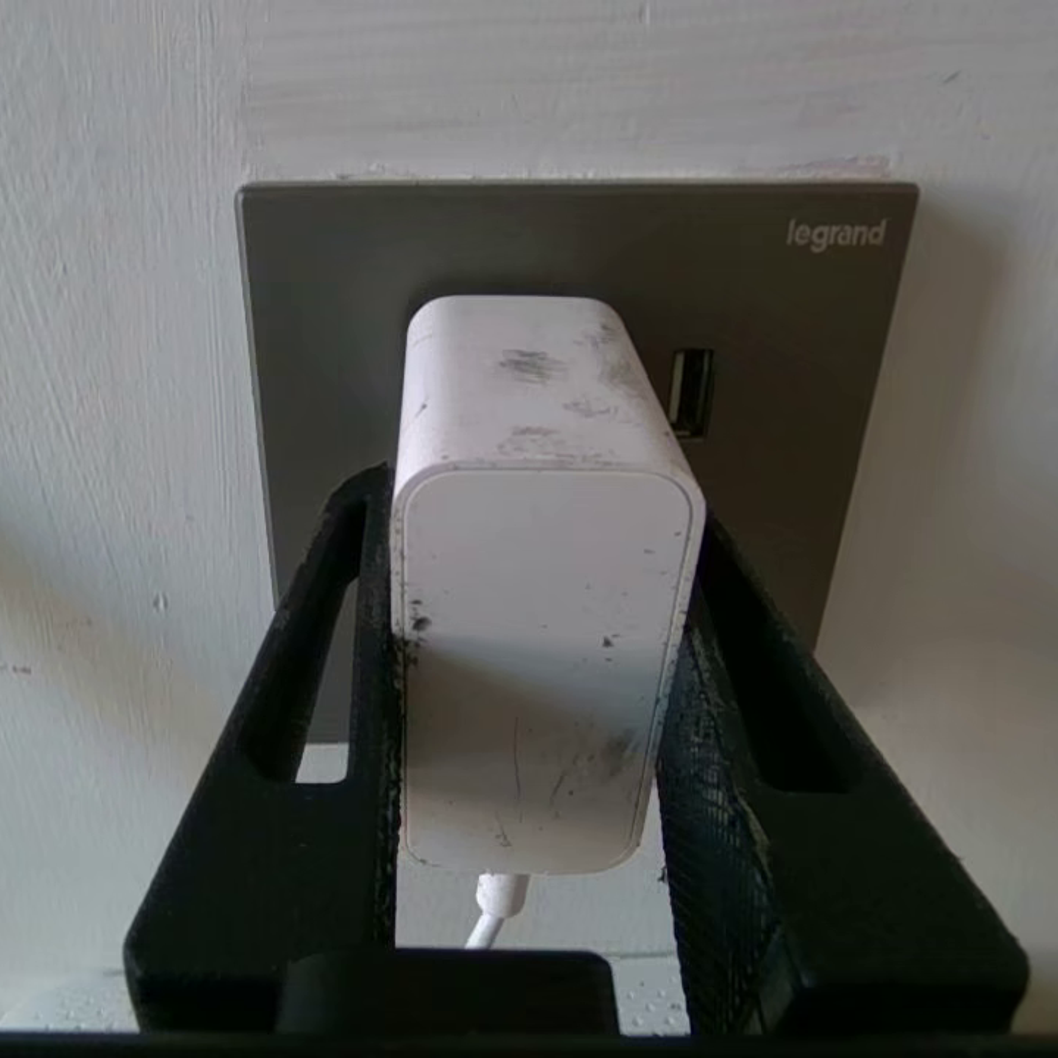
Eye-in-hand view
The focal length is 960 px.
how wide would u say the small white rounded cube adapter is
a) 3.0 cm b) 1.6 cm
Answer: a
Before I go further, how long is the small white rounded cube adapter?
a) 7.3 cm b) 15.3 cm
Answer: a
